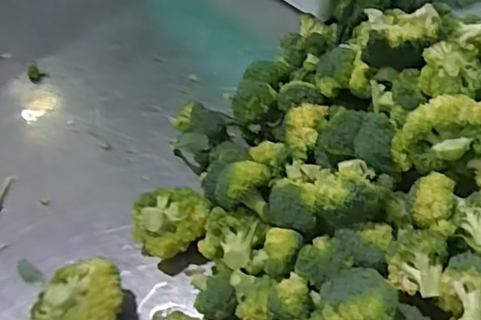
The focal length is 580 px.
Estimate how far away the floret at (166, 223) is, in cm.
55.5
